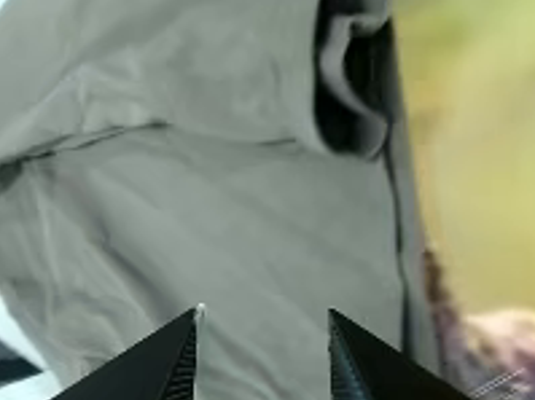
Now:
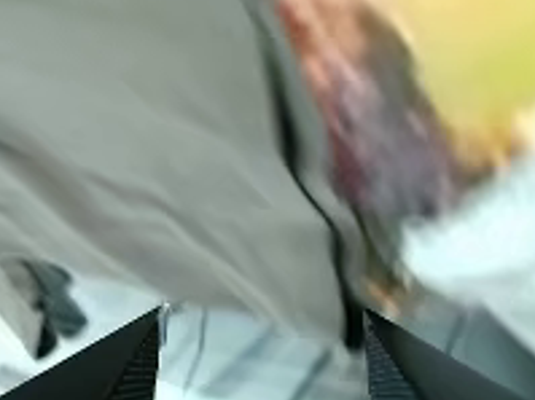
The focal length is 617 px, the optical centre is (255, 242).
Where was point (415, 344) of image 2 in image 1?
on the gripper
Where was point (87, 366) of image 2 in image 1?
on the gripper
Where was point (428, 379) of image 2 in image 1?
on the gripper
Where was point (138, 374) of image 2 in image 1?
on the gripper
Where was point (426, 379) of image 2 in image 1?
on the gripper
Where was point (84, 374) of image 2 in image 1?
on the gripper
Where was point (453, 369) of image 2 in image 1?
on the gripper
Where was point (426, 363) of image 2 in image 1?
on the gripper
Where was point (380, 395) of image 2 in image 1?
on the gripper
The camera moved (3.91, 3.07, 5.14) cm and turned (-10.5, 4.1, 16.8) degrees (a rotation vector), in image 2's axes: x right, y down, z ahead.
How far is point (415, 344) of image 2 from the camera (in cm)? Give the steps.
Match in image 1: it moves with the camera, so can't triangulate
Estimated depth: about 16.8 cm
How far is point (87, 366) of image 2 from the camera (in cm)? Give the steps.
Match in image 1: it moves with the camera, so can't triangulate
Estimated depth: about 14.6 cm
